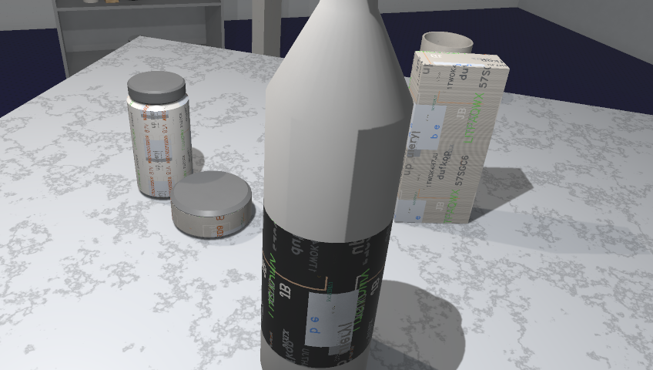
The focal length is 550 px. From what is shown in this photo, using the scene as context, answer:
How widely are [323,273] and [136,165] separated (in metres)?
0.341

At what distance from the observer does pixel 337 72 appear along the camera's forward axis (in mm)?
289

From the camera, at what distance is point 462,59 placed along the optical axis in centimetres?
53.7

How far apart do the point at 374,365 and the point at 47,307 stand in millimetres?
285

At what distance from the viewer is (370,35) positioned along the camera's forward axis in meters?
0.291

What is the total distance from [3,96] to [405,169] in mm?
2263

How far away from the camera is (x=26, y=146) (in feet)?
2.281

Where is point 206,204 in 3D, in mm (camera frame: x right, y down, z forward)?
(-122, 20, 561)

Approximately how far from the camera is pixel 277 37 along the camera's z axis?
2.705 m

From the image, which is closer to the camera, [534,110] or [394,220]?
[394,220]

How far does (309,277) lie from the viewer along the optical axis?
0.350 meters

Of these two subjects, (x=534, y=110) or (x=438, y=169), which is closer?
(x=438, y=169)

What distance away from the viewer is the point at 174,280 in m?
0.515

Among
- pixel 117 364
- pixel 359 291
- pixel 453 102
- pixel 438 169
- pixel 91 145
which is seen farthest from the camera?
pixel 91 145

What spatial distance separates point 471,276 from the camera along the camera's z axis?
553mm

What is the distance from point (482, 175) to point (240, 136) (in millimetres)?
330

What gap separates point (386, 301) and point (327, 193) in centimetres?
23.1

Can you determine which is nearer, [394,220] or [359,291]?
[359,291]

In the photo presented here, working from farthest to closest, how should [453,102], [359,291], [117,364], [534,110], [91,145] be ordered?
1. [534,110]
2. [91,145]
3. [453,102]
4. [117,364]
5. [359,291]

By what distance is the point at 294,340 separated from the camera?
385mm

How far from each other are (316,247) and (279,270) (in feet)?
0.127

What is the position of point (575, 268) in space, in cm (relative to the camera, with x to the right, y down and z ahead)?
(26.1, 8.7, 57.7)

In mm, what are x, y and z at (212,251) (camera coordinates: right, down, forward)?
(-114, 67, 554)
